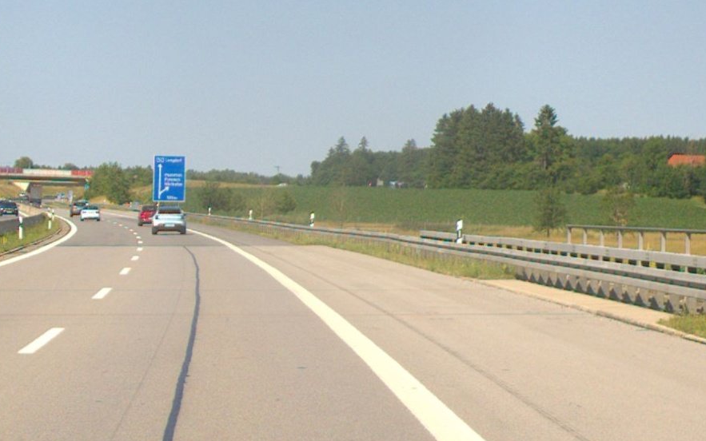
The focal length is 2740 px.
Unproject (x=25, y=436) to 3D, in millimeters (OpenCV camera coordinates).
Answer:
(-2160, 1418, 18031)

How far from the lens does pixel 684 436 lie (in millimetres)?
18351

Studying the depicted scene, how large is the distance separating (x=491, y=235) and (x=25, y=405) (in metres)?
47.7

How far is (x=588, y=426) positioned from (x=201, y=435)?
9.24 ft

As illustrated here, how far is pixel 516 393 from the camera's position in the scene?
22.4 meters

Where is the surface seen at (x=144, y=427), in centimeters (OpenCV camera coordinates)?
(-145, 142, 1898)

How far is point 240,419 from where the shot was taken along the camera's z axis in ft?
63.9

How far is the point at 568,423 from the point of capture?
1934cm

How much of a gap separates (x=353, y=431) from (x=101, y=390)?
4641mm

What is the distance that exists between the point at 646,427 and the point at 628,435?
33.4 inches

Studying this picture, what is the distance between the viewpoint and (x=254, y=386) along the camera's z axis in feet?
75.8

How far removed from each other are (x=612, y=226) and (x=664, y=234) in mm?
7066

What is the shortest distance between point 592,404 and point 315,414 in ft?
7.90

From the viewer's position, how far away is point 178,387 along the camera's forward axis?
23067mm

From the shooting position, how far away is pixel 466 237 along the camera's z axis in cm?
7221

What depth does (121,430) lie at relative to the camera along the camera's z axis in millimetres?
18717

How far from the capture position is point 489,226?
67.9 m

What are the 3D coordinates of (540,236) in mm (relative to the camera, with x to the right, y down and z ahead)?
(3936, 339, 57440)
